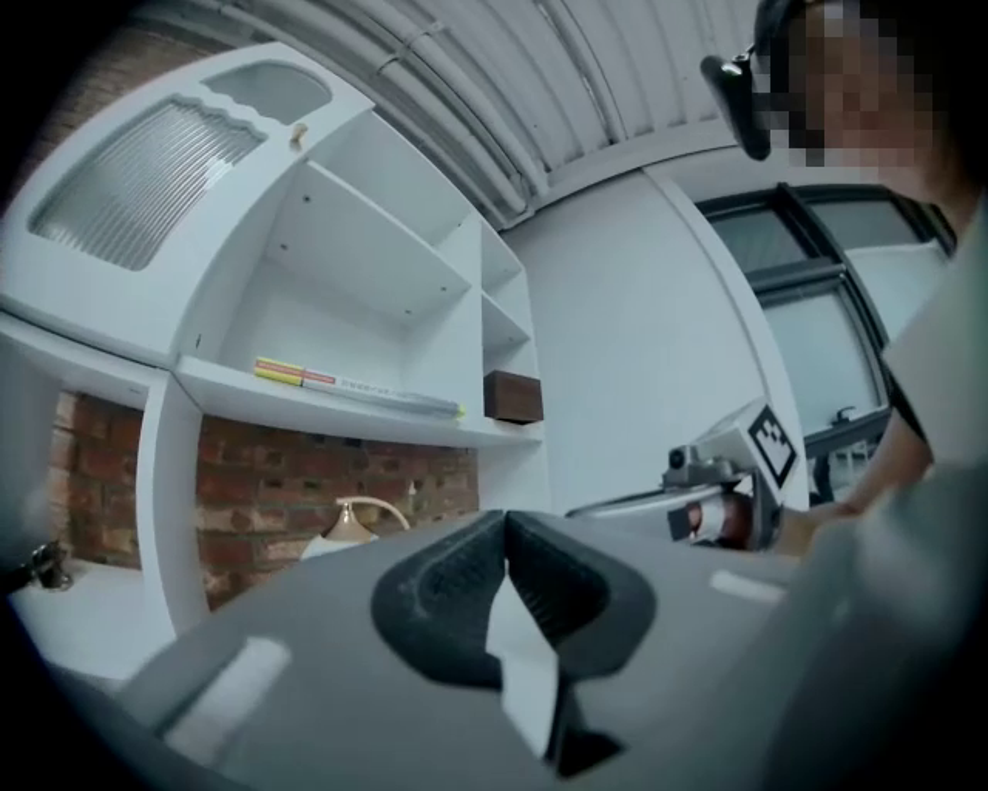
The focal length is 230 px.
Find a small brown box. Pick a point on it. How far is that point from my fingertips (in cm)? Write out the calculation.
Where the fingertips would meet: pixel (515, 501), depth ≈ 11.0 cm
Small brown box: pixel (513, 396), depth ≈ 47.2 cm
Ahead = object depth − fingertip depth = 47.2 − 11.0 = 36.2 cm
Right of the fingertips ≈ 2.1 cm
Down from the fingertips ≈ -4.9 cm
Total distance = √(ahead² + right² + down²) = √(36.2² + 2.1² + (-4.9)²) = 36.6 cm
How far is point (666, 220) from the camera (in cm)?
85.7
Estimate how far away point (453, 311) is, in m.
0.516
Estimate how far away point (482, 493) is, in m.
0.723
